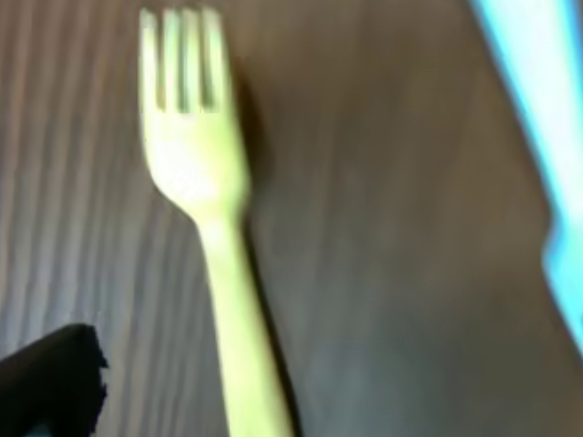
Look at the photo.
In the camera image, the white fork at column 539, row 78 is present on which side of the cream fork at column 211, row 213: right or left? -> right
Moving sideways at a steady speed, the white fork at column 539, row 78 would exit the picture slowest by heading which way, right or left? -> left
